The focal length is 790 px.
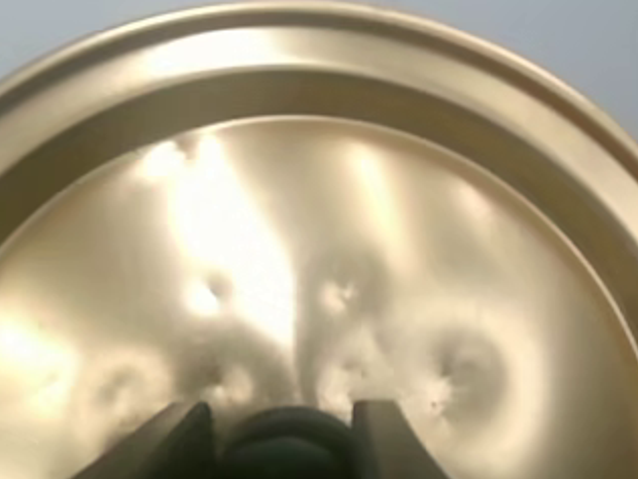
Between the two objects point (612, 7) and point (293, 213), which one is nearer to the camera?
point (293, 213)

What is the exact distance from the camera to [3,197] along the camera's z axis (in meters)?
0.158

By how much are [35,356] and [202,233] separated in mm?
40

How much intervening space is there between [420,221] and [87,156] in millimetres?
69

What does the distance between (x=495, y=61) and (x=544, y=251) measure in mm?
40

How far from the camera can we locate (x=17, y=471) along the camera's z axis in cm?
15.2

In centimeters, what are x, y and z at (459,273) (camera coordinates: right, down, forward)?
(2.9, 0.7, 15.8)

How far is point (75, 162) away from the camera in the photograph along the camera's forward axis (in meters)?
0.162

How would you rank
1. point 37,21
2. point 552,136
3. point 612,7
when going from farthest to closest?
point 612,7 > point 37,21 > point 552,136

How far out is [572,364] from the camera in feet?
0.508

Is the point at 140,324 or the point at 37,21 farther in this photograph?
the point at 37,21

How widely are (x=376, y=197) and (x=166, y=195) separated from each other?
43mm

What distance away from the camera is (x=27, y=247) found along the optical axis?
0.529 ft

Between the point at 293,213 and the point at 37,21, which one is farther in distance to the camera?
the point at 37,21

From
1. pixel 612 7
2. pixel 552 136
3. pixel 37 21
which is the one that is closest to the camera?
pixel 552 136

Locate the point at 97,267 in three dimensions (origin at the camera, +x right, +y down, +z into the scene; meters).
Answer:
(-0.044, 0.006, 0.160)

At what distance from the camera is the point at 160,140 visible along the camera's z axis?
16.5 cm

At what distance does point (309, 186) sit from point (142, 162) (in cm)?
3.5

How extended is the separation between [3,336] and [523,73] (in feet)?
0.380

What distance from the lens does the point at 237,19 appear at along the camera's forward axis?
16.0 centimetres

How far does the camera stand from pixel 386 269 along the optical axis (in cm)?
15.8

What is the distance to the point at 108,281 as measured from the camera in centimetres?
15.9

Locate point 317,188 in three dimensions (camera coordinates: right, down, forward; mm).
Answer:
(0, -10, 162)
